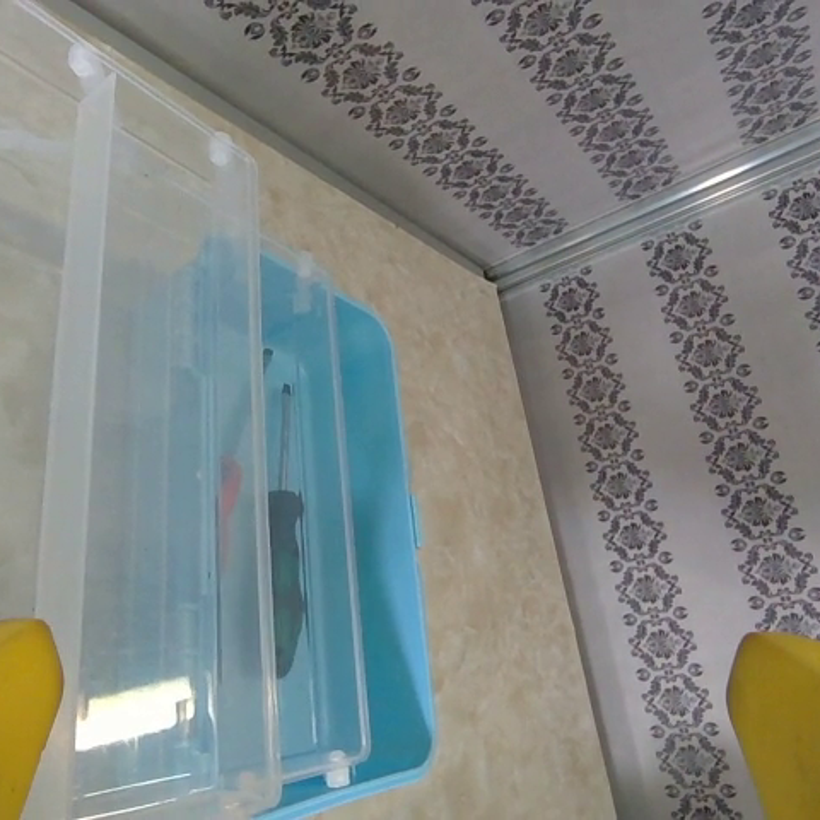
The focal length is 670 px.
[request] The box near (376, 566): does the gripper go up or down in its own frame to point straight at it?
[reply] It's down in the gripper's frame.
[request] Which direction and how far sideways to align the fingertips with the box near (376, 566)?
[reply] Roughly 1.1 centimetres to the left.
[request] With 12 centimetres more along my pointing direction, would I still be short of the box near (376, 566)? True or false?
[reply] True.
